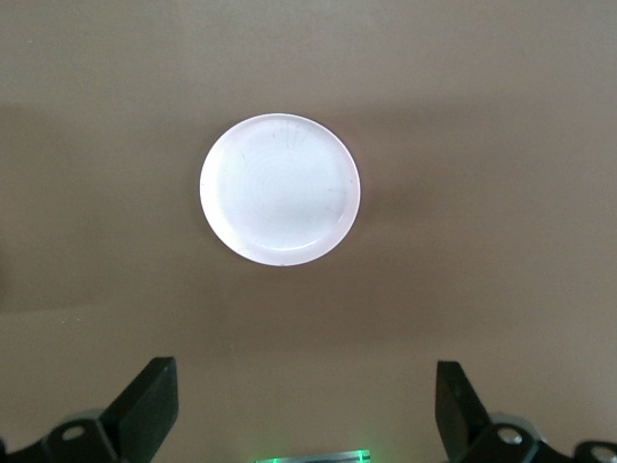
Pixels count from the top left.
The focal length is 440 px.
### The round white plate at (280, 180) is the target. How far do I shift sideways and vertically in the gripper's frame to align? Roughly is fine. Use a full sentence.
Aligning the claw with the round white plate at (280, 180) in the gripper's own frame takes 6 centimeters to the left and 5 centimeters up.

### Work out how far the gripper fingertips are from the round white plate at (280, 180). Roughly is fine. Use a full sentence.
The round white plate at (280, 180) sits 38 centimeters from the gripper's fingertips.

